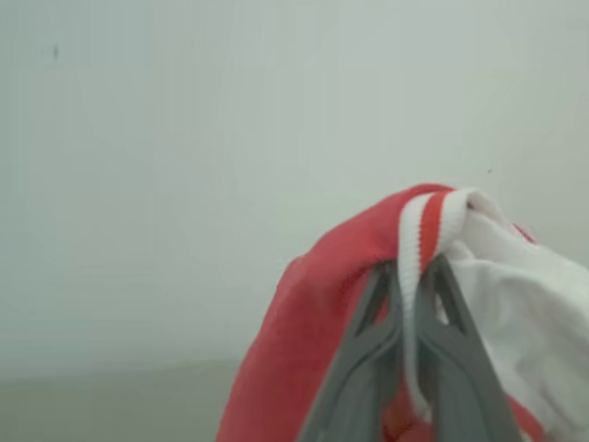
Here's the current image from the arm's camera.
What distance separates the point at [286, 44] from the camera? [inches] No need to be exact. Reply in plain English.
From the lens, the point at [286, 44] is about 22 in away.

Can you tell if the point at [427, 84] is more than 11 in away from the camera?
Yes

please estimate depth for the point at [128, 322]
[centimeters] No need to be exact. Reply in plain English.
The point at [128, 322] sits 58 cm from the camera.

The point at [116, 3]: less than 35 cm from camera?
No

